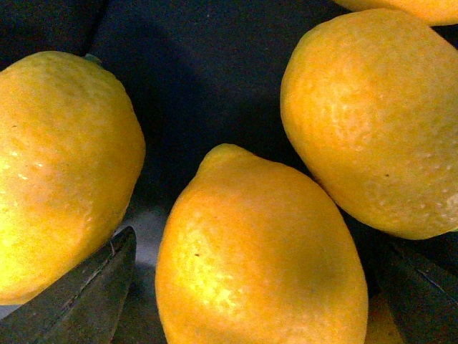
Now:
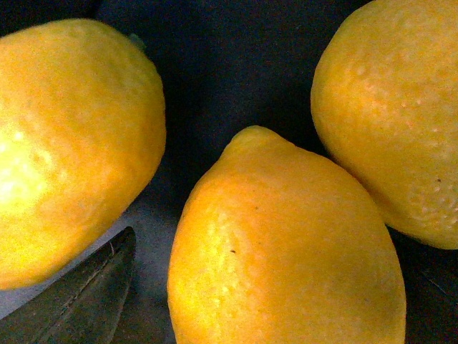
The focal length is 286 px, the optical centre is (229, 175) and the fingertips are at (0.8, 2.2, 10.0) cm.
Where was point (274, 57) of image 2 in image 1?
[249, 74]
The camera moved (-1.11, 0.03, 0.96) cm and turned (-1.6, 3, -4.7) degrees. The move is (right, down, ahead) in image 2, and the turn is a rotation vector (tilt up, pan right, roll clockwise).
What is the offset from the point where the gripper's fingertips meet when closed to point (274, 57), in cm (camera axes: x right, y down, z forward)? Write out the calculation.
Same point in image 1: (249, 74)
Lens distortion: small
With the camera's turn undone = (249, 74) rotated by (1.6, -3, 4.7) degrees = (243, 67)
Parallax in x = 243 − 274 = -31 px
Pixels from centre = 243 − 229 = 14 px
Depth = (focal length × move right − pixels from centre × move ahead) / parallax = (286 × (-1.11) − 14 × 0.96) / (-31) = (-317.46 − 13.44) / (-31) = -330.9 / (-31) = 10.7 cm
Right of the camera = (x − centre x) × depth / focal length = (274 − 229) × 10.7 / 286 = 1.7 cm
Down from the camera = (y − centre y) × depth / focal length = (57 − 175) × 10.7 / 286 = -4.4 cm
From the fingertips = (right, down, depth) − fingertips = (1.7, -4.4, 10.7) − (0.8, 2.2, 10.0) = (0.9, -6.6, 0.7) cm
Would closing now pinch that exact spot? no
